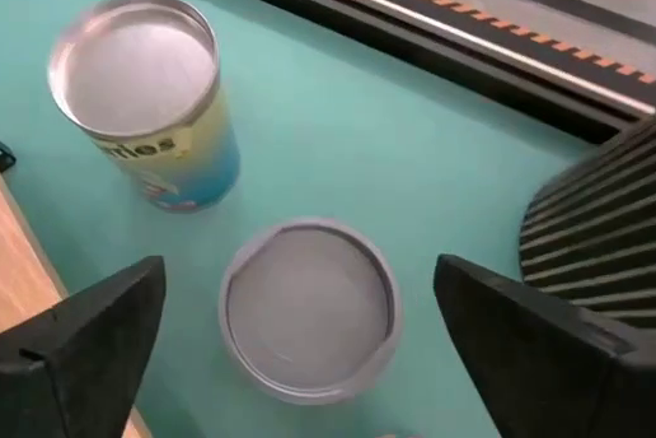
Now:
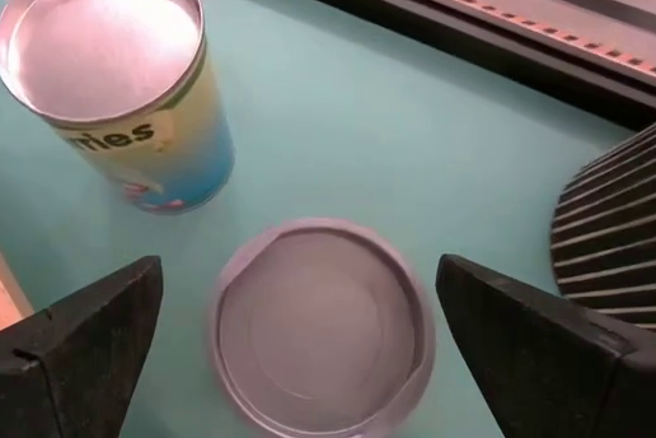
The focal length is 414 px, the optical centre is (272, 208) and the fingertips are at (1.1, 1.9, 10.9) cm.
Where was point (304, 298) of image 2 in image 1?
[298, 283]
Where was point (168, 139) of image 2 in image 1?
[186, 149]
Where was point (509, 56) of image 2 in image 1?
[483, 77]
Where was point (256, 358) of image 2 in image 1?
[258, 331]
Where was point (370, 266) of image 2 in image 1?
[353, 259]
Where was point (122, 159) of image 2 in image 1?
[147, 166]
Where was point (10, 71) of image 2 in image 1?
[60, 93]
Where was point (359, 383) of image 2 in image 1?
[341, 352]
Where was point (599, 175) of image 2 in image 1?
[561, 186]
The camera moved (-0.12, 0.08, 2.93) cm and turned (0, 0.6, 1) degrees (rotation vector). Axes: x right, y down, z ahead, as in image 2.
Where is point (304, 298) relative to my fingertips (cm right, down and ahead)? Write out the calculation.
Match in image 1: (298, 283)
Lens distortion: small
Without the rotation = (298, 283) rotated by (0, -0.6, -1) degrees = (295, 283)
Shift in y = 283 - 298 = -15 px
Pixels from centre = 283 - 208 = 75 px
Depth = (focal length * move down - pixels from centre * move ahead) / shift = (414 * 0.08 - 75 * 2.93) / (-15) = (33.12 - 219.75) / (-15) = -186.63 / (-15) = 12.4 cm
Right of the camera = (x - centre x) * depth / focal length = (304 - 272) * 12.4 / 414 = 1.0 cm
Down from the camera = (y - centre y) * depth / focal length = (298 - 208) * 12.4 / 414 = 2.7 cm
Offset = (right, down, depth) - fingertips = (1.0, 2.7, 12.4) - (1.1, 1.9, 10.9) = (-0.1, 0.8, 1.5) cm
If I closed now, would that point be between the fingertips? maybe
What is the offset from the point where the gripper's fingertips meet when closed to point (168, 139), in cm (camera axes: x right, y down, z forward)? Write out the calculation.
Match in image 1: (186, 149)
Lens distortion: small, but the shift is too small to rely on once the turn is undone
Depth: about 14.8 cm
Right of the camera = (x - centre x) * depth / focal length = (168 - 272) * 14.8 / 414 = -3.7 cm
Down from the camera = (y - centre y) * depth / focal length = (139 - 208) * 14.8 / 414 = -2.5 cm
Offset = (right, down, depth) - fingertips = (-3.7, -2.5, 14.8) - (1.1, 1.9, 10.9) = (-4.8, -4.4, 3.9) cm
If I closed now, would that point be between the fingertips? no
